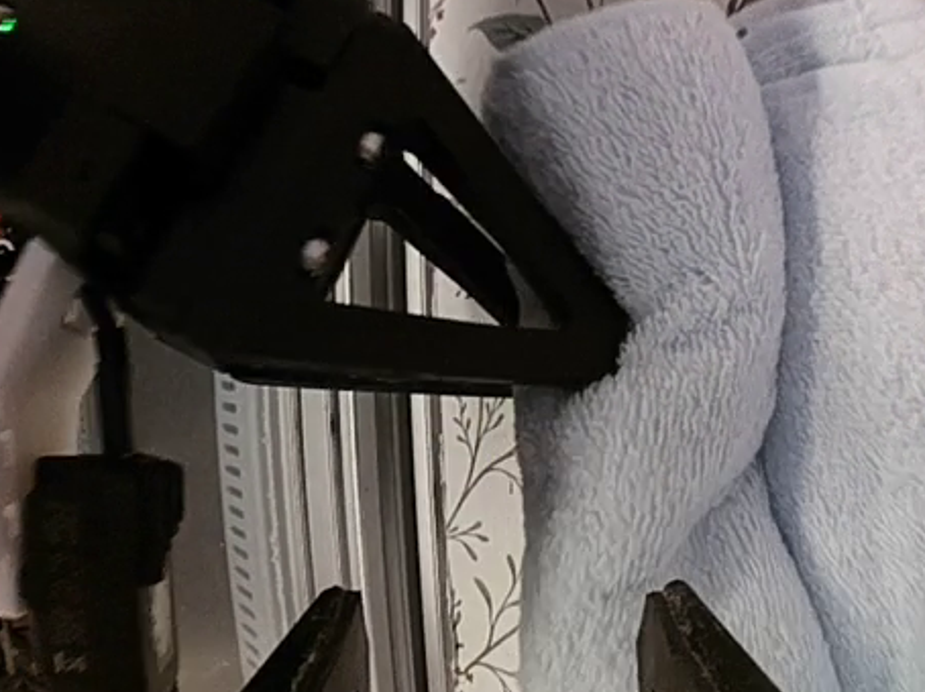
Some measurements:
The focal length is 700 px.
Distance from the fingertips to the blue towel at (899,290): 9.5 cm.
